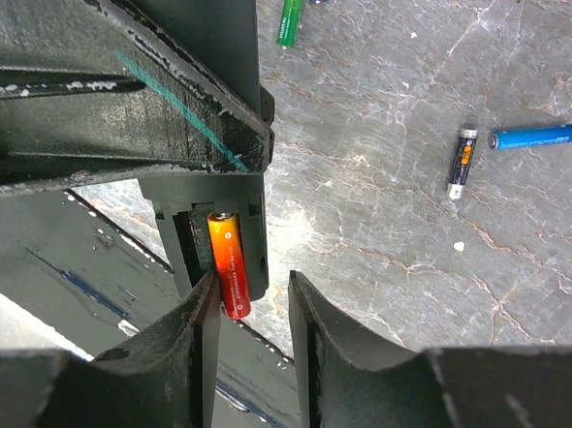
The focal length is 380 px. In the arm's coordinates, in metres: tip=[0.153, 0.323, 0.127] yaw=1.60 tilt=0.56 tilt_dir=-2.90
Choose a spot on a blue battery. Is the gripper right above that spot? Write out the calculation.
Blue battery: pixel (554, 135)
Going straight down, the gripper lands at: (254, 279)
Gap right in the picture ≈ 0.158 m
Gap up in the picture ≈ 0.047 m
Picture right, in the arm's axes = (cos(yaw), sin(yaw)) = (cos(1.60), sin(1.60)) = (-0.029, 1.000)
Picture up, in the arm's axes = (-sin(yaw), cos(yaw)) = (-1.000, -0.029)
Move = gap right * picture right + gap up * picture up = 0.158 * (-0.029, 1.000) + 0.047 * (-1.000, -0.029) = (-0.052, 0.157) m
Goal = tip + move = (0.153, 0.323) + (-0.052, 0.157) = (0.101, 0.480) m
Length of the move = sqrt((-0.052)^2 + 0.157^2) = 0.165 m
Lined up (within 0.02 m)? 0.165 >= 0.02, so no
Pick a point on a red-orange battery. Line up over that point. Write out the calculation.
Red-orange battery: pixel (221, 223)
Going straight down, the gripper lands at: (254, 279)
Gap right in the picture ≈ -0.008 m
Gap up in the picture ≈ 0.028 m
Picture right, in the arm's axes = (cos(yaw), sin(yaw)) = (cos(1.60), sin(1.60)) = (-0.029, 1.000)
Picture up, in the arm's axes = (-sin(yaw), cos(yaw)) = (-1.000, -0.029)
Move = gap right * picture right + gap up * picture up = -0.008 * (-0.029, 1.000) + 0.028 * (-1.000, -0.029) = (-0.028, -0.009) m
Goal = tip + move = (0.153, 0.323) + (-0.028, -0.009) = (0.125, 0.314) m
Length of the move = sqrt((-0.028)^2 + (-0.009)^2) = 0.029 m
Lined up already (within 0.02 m)? 0.029 >= 0.02, so no
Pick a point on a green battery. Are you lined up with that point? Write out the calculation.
Green battery: pixel (291, 26)
Going straight down, the gripper lands at: (254, 279)
Gap right in the picture ≈ 0.007 m
Gap up in the picture ≈ 0.105 m
Picture right, in the arm's axes = (cos(yaw), sin(yaw)) = (cos(1.60), sin(1.60)) = (-0.029, 1.000)
Picture up, in the arm's axes = (-sin(yaw), cos(yaw)) = (-1.000, -0.029)
Move = gap right * picture right + gap up * picture up = 0.007 * (-0.029, 1.000) + 0.105 * (-1.000, -0.029) = (-0.105, 0.004) m
Goal = tip + move = (0.153, 0.323) + (-0.105, 0.004) = (0.048, 0.327) m
Length of the move = sqrt((-0.105)^2 + 0.004^2) = 0.105 m
Lined up (within 0.02 m)? 0.105 >= 0.02, so no
